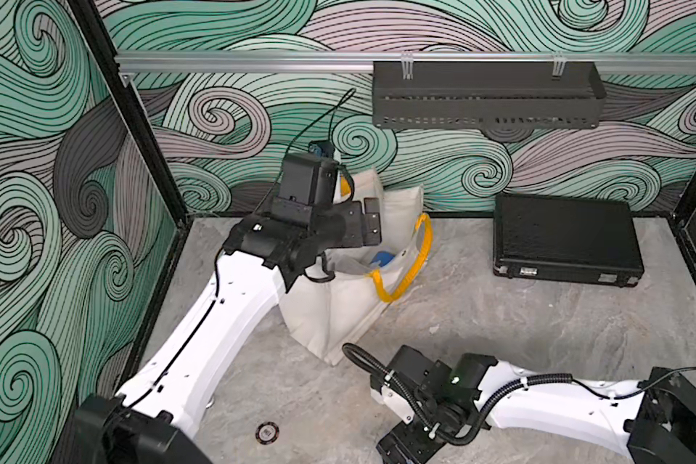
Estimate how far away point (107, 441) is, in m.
0.434
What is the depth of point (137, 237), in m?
1.097
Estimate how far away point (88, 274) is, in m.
0.930
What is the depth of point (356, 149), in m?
1.149
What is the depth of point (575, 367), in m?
0.989
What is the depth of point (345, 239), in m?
0.729
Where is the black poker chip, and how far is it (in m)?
(268, 433), 0.900 m
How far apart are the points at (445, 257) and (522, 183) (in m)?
0.256
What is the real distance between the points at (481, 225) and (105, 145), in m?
0.785
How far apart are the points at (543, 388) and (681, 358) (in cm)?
57.9
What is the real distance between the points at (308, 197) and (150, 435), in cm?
28.8
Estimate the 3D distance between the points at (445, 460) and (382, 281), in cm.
31.4
